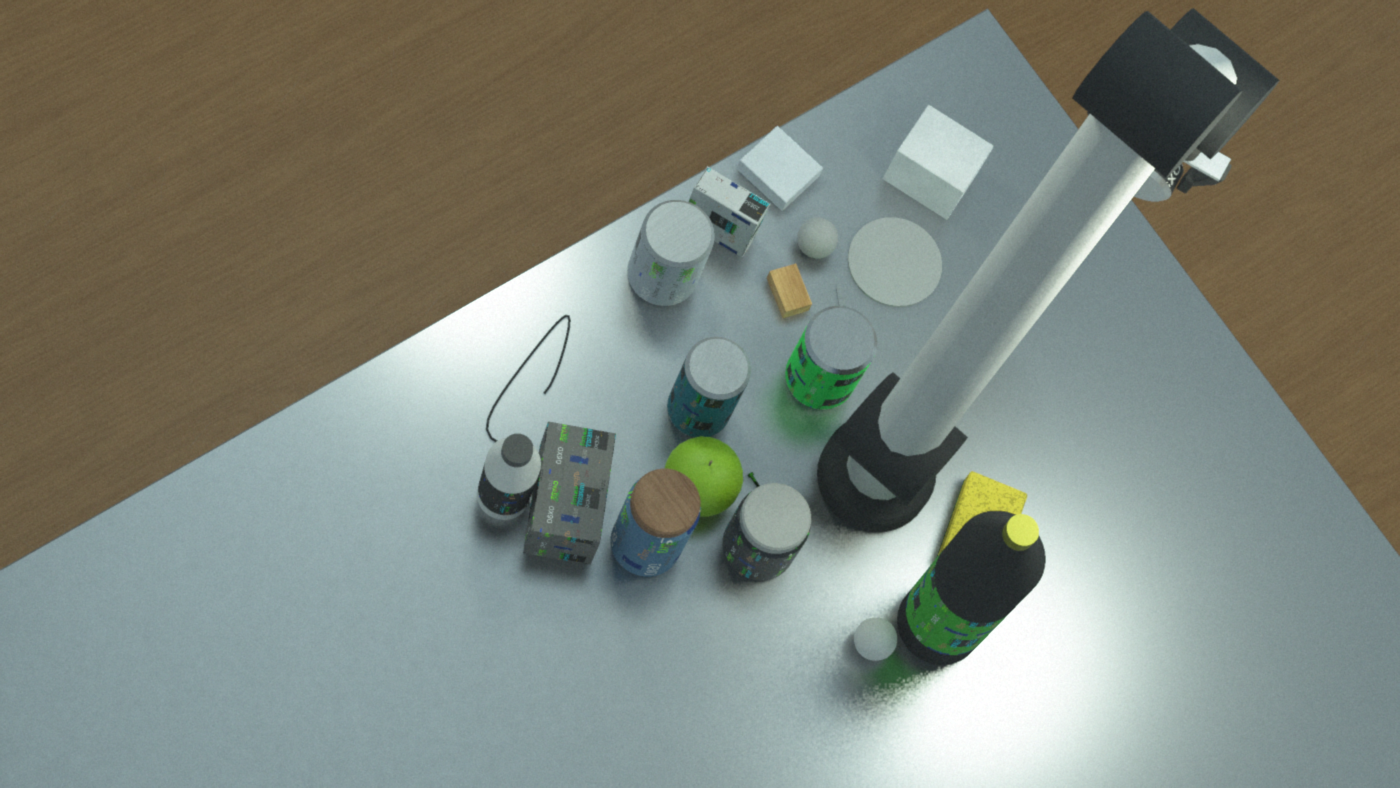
**What's the distance to the jar @ (767, 531) from the camera position (centimeters)?**
272

**depth of the box @ (937, 162)
Give it in centimeters.**
293

**What distance separates the box @ (937, 162) from the jar @ (767, 531) (centimeters)?**
46

**Depth reading at the surface at (950, 641) (centimeters)?**
273

**What depth would a depth sensor at the camera report for the surface at (936, 50) (centimeters)?**
306

**Is the separation between the surface at (701, 354) and the camera under 550 centimetres?**
Yes

**What is the distance between the camera and the bottle @ (508, 477) (centimeters)?**
269

**What depth does the camera see the surface at (892, 56) at (centimeters)?**
390

